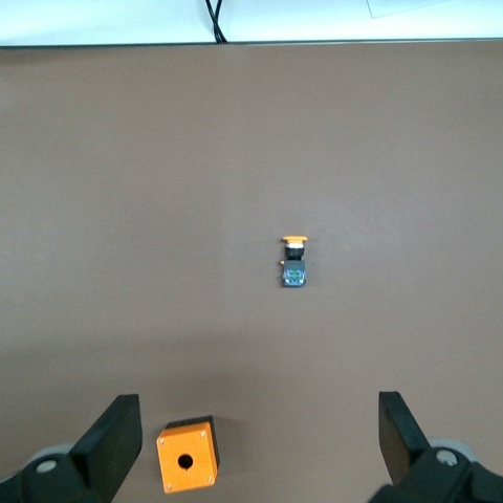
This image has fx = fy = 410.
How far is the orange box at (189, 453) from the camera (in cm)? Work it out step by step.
Physical size ~ 8.1 cm
Edges: (160, 459), (217, 449)
Size in pixels = sqrt((217 - 160)**2 + (459 - 449)**2) = 58 px
Distance = focal length * physical size / size in pixels = 410 * 8.1 / 58 = 57.3 cm
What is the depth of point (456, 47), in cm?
67.1
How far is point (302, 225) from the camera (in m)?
0.651
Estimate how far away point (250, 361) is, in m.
0.638
